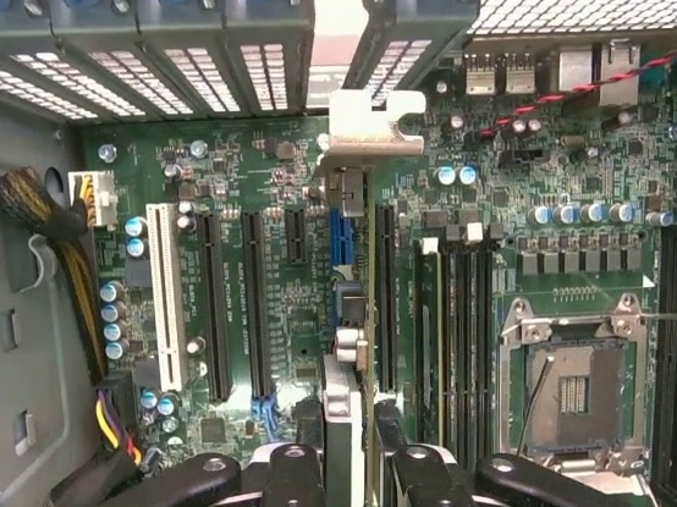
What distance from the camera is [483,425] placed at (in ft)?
0.793

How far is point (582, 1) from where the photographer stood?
16.4 cm

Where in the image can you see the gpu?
(345,373)

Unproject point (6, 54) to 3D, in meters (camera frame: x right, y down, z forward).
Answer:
(-0.086, -0.052, 0.122)

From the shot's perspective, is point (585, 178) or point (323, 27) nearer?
point (323, 27)

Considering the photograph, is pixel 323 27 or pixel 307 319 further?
pixel 307 319

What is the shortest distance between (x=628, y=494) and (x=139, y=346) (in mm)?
254

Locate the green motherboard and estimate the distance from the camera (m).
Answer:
(246, 177), 0.224 m

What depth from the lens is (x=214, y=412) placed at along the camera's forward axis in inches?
9.12

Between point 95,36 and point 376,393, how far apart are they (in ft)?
0.618

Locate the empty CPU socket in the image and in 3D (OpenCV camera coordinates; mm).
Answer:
(571, 391), at (118, 70, 245)

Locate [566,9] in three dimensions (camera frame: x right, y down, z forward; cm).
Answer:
(7.9, -8.4, 17.1)

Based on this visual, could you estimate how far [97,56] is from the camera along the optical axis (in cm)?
12.8

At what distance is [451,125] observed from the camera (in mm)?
219

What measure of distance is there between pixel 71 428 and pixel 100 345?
1.50 inches

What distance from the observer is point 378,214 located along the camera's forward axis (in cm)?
22.1

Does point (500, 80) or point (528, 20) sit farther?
point (500, 80)

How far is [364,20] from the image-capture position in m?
0.121

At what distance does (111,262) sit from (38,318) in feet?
0.149

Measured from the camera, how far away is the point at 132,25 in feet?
0.371
